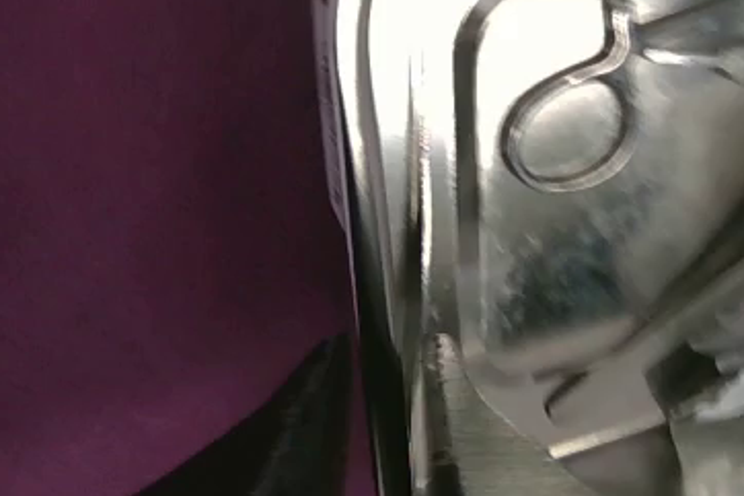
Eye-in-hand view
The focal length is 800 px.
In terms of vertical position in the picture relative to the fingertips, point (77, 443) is further down.
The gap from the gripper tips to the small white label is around 46 mm.
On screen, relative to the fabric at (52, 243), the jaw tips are lower.
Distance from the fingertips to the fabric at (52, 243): 61 mm.
